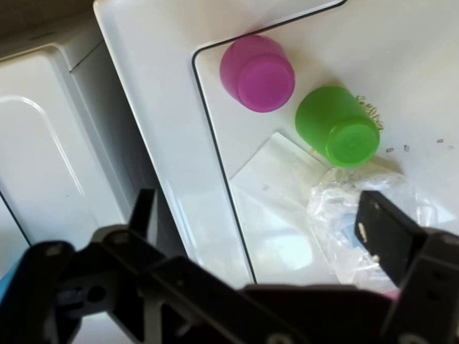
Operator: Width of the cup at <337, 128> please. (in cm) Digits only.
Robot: 6.5
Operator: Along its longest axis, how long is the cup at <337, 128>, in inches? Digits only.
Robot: 4.0
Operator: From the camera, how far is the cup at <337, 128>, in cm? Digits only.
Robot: 37.5
